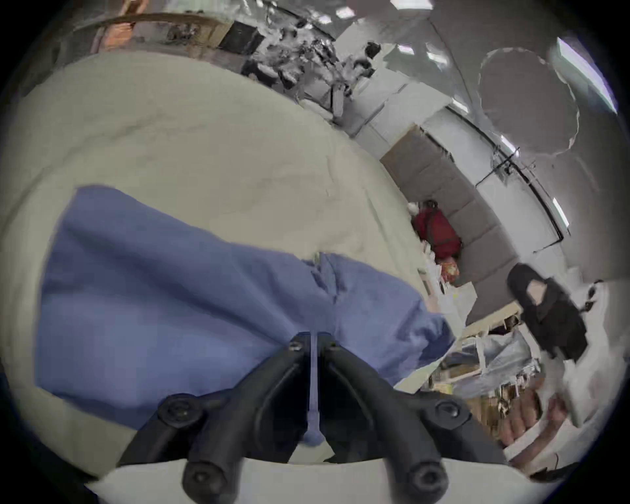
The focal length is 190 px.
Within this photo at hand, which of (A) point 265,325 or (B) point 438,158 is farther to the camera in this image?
(B) point 438,158

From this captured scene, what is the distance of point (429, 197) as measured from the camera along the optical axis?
827 mm

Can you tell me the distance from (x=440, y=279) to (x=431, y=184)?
0.557 metres

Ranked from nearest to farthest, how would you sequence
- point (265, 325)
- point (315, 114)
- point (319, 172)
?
point (265, 325) < point (319, 172) < point (315, 114)

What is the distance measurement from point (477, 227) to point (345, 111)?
3.834m

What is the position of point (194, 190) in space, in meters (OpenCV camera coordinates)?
(-0.122, -0.062, 0.157)

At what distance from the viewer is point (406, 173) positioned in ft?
3.145

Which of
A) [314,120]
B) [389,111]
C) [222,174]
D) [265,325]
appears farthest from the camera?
[389,111]

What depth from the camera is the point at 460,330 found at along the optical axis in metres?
0.481

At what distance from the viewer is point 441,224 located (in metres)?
0.686

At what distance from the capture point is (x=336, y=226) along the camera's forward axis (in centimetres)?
29.4

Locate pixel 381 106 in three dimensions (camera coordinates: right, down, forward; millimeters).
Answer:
(1159, -2537, 2474)

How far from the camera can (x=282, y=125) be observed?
0.405 m

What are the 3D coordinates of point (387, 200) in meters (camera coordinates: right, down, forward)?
(0.259, -0.186, 0.620)

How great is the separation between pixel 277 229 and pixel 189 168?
0.414 feet

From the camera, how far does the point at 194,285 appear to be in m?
0.108

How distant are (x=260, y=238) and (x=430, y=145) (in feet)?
3.790

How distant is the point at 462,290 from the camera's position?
2.017 feet

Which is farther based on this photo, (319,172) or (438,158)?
(438,158)

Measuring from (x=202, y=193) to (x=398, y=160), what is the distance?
3.893 ft

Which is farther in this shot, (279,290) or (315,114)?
(315,114)

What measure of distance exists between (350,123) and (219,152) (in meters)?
3.785

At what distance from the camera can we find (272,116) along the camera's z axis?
0.403 meters
